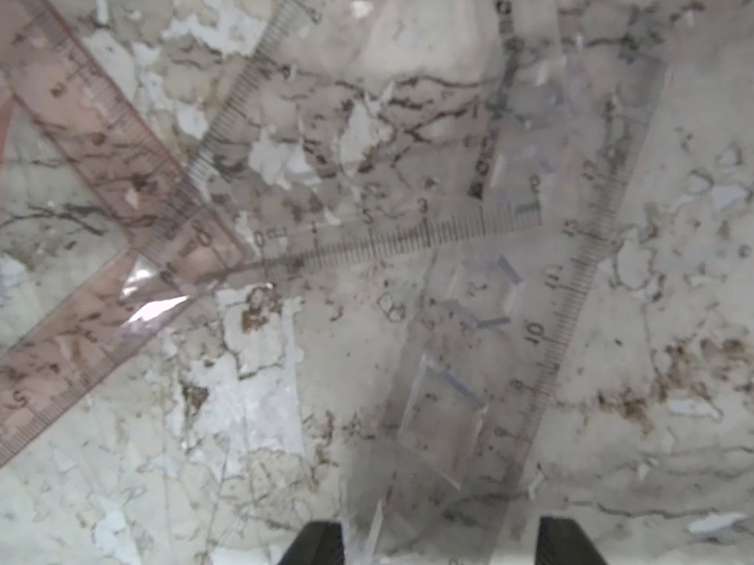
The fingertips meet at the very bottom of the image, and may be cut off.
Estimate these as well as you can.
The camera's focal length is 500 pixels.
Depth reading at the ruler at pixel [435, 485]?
about 10.5 cm
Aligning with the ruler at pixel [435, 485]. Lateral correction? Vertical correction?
right by 0.1 cm, then up by 0.3 cm
